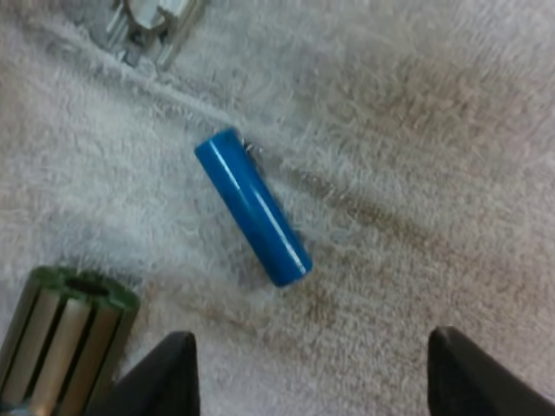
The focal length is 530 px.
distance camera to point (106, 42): 21cm
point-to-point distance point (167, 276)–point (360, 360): 9cm
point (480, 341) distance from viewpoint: 23cm
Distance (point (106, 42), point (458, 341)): 17cm
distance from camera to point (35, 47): 20cm
